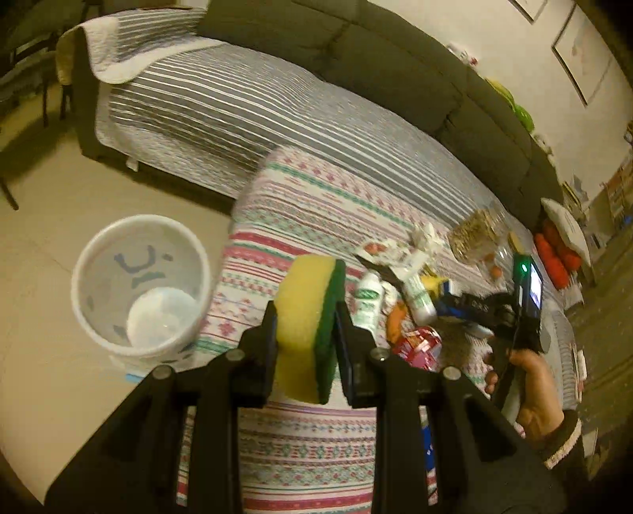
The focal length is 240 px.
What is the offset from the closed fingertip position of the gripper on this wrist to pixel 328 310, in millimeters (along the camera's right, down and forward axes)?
(10, -6, -21)

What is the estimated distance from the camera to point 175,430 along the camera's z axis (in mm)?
49

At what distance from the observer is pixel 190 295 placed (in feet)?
1.295

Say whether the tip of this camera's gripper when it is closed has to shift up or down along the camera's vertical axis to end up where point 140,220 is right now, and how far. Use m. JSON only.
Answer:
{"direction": "up", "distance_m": 0.073}

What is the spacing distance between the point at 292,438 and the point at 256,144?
50.8 centimetres

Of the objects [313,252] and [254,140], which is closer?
[313,252]

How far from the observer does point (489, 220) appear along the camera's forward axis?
0.424 meters

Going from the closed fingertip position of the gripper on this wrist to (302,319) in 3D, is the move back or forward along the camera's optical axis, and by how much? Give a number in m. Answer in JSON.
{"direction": "back", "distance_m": 0.027}

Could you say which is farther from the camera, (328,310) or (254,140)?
(254,140)

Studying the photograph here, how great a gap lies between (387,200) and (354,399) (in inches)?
18.33

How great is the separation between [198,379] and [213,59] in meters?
0.752

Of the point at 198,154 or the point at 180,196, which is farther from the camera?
the point at 180,196

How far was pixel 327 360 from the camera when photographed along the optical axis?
107mm

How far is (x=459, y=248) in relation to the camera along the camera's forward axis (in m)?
0.488

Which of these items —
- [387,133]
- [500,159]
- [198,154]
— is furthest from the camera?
[500,159]

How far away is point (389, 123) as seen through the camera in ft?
2.297

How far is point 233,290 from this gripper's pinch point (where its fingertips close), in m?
0.152

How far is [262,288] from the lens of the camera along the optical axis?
271 millimetres

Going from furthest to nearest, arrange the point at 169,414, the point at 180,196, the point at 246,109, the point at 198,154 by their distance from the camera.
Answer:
the point at 180,196
the point at 198,154
the point at 246,109
the point at 169,414

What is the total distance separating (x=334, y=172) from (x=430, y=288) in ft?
0.891

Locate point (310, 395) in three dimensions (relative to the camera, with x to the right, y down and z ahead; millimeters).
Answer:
(2, 79, 115)

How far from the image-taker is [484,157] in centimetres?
86.2

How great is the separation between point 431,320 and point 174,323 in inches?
16.49

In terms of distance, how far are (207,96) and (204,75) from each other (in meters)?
0.072

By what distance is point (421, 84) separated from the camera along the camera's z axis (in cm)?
72.5

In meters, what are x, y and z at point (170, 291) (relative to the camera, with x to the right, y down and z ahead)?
(-0.246, 0.078, 0.385)

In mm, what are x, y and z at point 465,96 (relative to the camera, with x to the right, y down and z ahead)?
(685, -659, 726)
